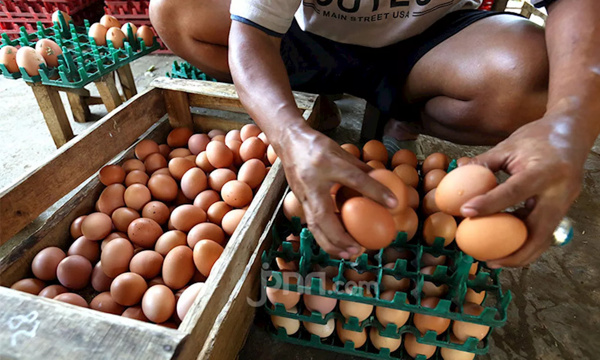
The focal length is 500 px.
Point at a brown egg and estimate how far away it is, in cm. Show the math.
Position in the image: (494, 236)
Endpoints: (456, 240), (526, 231)
Size in pixels = √((526 - 456)² + (240 - 231)²) = 71 px
True size ≈ 6.0 cm
Distance = focal length × true size / size in pixels = 500 × 6.0 / 71 = 42.3 cm
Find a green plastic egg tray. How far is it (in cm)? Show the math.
Position in the image: (188, 72)
Endpoints: (171, 68), (216, 79)
Size in pixels = √((216 - 171)² + (79 - 68)²) = 46 px
True size ≈ 8.2 cm
Distance = focal length × true size / size in pixels = 500 × 8.2 / 46 = 89.1 cm
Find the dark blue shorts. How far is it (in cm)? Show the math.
Position in the image: (365, 62)
Endpoints: (289, 75), (514, 14)
Size in pixels = √((514 - 289)² + (75 - 14)²) = 233 px
True size ≈ 33.9 cm
Distance = focal length × true size / size in pixels = 500 × 33.9 / 233 = 72.7 cm
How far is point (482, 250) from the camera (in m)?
0.438
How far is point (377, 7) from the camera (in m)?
0.656
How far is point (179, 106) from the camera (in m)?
0.783
